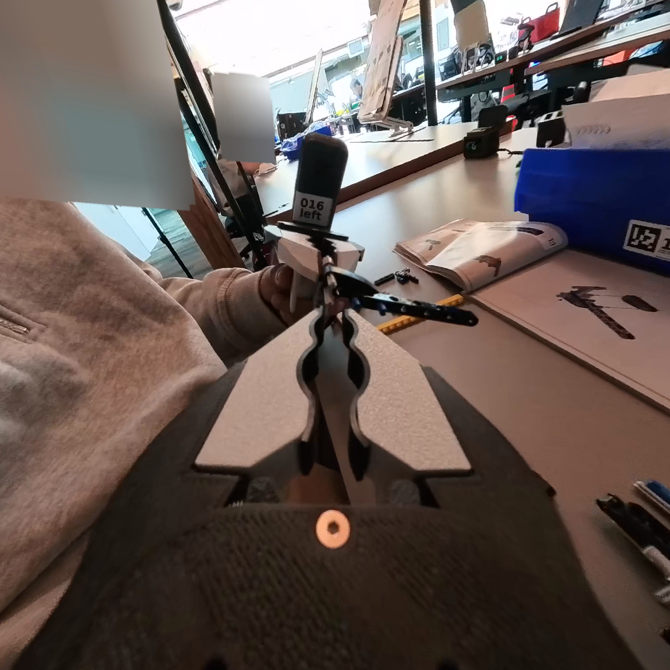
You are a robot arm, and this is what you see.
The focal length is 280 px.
**Along the viewing direction, how far away is the spot at (160, 563)?
A) 2.6 inches
B) 5.5 inches
C) 3.8 inches
D) 1.8 inches**
D

**Compare the depth of the spot at (116, 425) and the spot at (66, 491); which is closer to the camera?
A) the spot at (116, 425)
B) the spot at (66, 491)**
B

**Depth-wise, the spot at (230, 394) or the spot at (514, 105): which comes first?
A) the spot at (514, 105)
B) the spot at (230, 394)**
B

**Could you check which is nearer to the camera, the spot at (362, 101) or the spot at (479, 416)?
A) the spot at (362, 101)
B) the spot at (479, 416)**
B

